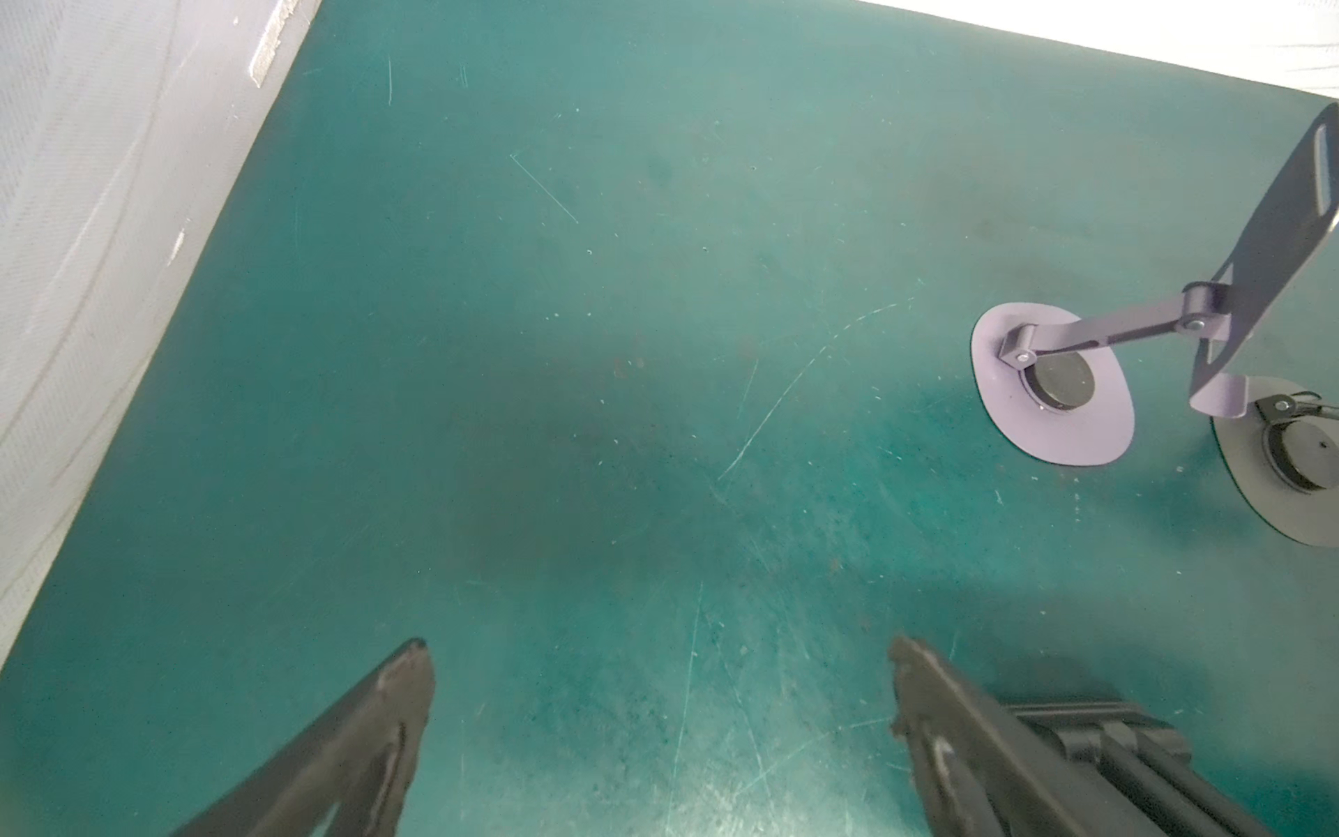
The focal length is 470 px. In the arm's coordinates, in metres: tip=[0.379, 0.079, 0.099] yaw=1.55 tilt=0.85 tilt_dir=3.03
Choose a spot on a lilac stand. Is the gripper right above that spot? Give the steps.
Lilac stand: at (1050, 384)
Where the gripper would land: (632, 642)
Gap right in the image ≈ 0.202 m
Gap up in the image ≈ 0.104 m
Image right, in the arm's axes = (cos(yaw), sin(yaw)) = (cos(1.55), sin(1.55)) = (0.021, 1.000)
Image up, in the arm's axes = (-sin(yaw), cos(yaw)) = (-1.000, 0.021)
Move = gap right × image right + gap up × image up = 0.202 × (0.021, 1.000) + 0.104 × (-1.000, 0.021) = (-0.100, 0.204) m
New position = tip + move = (0.379, 0.079) + (-0.100, 0.204) = (0.279, 0.283) m
Distance to move = √((-0.100)² + 0.204²) = 0.227 m
Lined up (within 0.02 m)? 0.227 ≥ 0.02, so no
